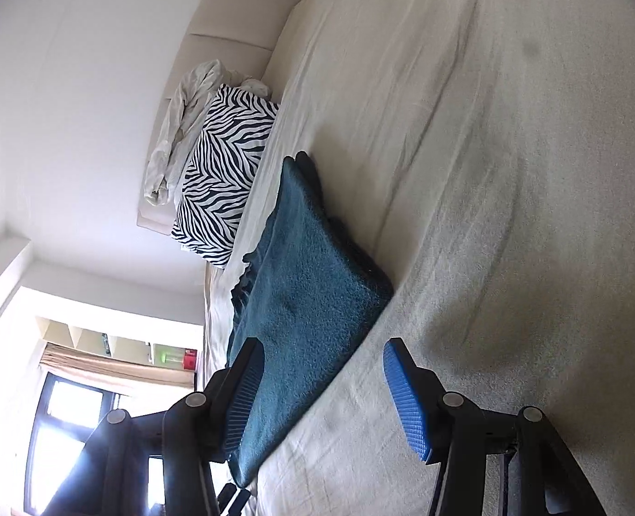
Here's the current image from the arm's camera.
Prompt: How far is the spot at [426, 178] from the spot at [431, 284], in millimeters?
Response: Best guess: 57 mm.

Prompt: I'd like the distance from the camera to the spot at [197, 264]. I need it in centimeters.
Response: The depth is 228.6 cm.

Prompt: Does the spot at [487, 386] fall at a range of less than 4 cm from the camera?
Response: No.

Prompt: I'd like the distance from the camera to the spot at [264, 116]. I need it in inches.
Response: It's 27.9 in away.

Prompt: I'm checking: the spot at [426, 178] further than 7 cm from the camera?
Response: Yes.

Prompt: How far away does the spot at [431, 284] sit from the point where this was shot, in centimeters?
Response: Estimated at 12.6 cm.

